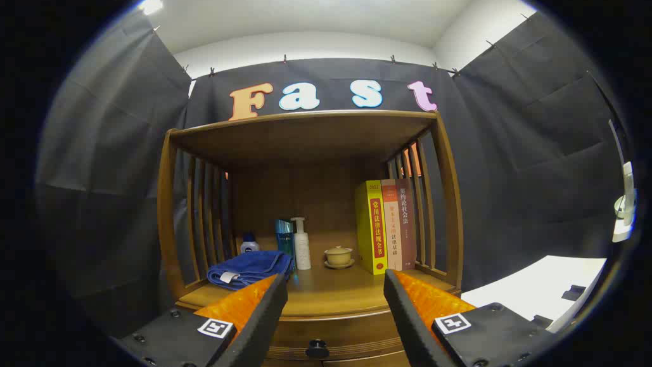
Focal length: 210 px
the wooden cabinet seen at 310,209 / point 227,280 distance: 406 mm
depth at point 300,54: 1480 mm
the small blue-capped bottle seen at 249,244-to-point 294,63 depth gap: 734 mm
